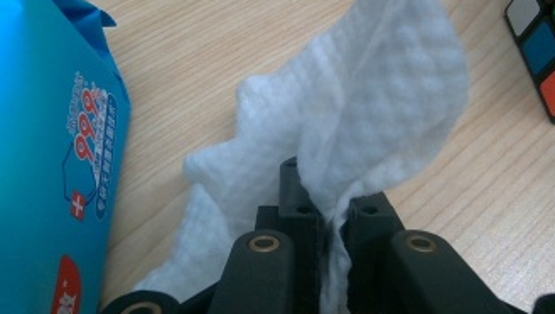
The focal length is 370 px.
[request] If I'm looking through this camera, how far away is the blue pack @ (5, 181)?
1. 33 millimetres
2. 70 millimetres
[reply] 2
[request] Does the spot at pixel (478, 171) or the white wet wipe @ (368, 115) sit farther from the camera?
1. the spot at pixel (478, 171)
2. the white wet wipe @ (368, 115)
[reply] 1
[request] how far the white wet wipe @ (368, 115) from the spot at pixel (441, 63)
Measure in mm.
[reply] 16 millimetres
[request] In this photo, does the spot at pixel (44, 206) lie less than 60 millimetres from the point the shot was taken from?
1. Yes
2. No
[reply] 2
[request] Is the spot at pixel (279, 269) or the spot at pixel (179, 282) the nearer one?
1. the spot at pixel (279, 269)
2. the spot at pixel (179, 282)
[reply] 1
[request] Give the depth of the spot at pixel (441, 63) relative to the camera.
1. 65 millimetres
2. 30 millimetres
[reply] 1
[request] distance the spot at pixel (44, 206) and the blue pack @ (5, 181)
1. 11 millimetres
2. 24 millimetres
[reply] 1
